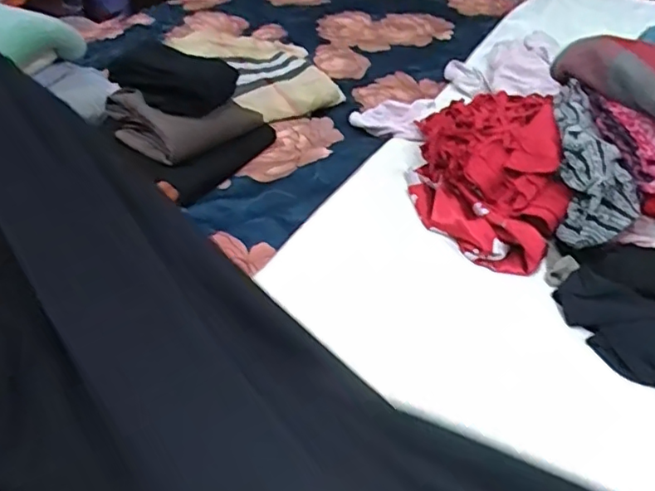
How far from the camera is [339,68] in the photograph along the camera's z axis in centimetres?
111.7

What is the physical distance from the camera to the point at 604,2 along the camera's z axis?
135.6 cm

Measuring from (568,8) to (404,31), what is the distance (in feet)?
1.32

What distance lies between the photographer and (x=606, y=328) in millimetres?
590

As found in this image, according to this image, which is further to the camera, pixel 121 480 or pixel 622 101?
pixel 622 101

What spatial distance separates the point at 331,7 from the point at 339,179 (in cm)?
69.1

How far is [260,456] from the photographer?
35.8cm

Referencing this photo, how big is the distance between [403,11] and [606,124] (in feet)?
2.31

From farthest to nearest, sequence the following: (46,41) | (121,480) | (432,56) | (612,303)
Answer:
1. (432,56)
2. (46,41)
3. (612,303)
4. (121,480)

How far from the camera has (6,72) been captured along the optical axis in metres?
0.37

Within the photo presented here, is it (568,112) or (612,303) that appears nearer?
(612,303)

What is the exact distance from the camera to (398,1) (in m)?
1.30

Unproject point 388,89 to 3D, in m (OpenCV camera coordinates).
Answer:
(0.109, -0.277, 1.021)

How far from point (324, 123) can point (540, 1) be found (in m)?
0.76

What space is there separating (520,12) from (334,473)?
1237mm

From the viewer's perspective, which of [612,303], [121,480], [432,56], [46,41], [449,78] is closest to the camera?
[121,480]

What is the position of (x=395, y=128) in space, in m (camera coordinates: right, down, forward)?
(0.101, -0.174, 0.855)

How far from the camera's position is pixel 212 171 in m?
0.78

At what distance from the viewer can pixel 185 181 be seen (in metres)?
0.75

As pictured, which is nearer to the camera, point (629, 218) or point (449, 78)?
point (629, 218)

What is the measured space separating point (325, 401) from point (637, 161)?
519 mm

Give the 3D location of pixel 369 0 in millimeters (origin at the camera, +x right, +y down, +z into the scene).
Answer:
(94, -555, 1296)

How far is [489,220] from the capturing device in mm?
693
